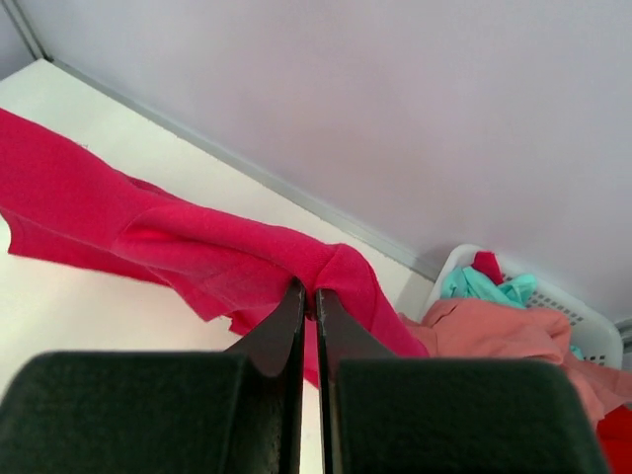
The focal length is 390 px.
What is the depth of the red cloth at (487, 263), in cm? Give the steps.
Real size ≈ 4.9 cm
Edges: (475, 254), (502, 274)
Size in pixels = √((502 − 475)² + (274 − 254)²) = 34 px
Distance = focal length × real size / size in pixels = 390 × 4.9 / 34 = 56.2 cm
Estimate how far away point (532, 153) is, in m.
0.425
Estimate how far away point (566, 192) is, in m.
0.439
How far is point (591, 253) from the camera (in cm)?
48.4
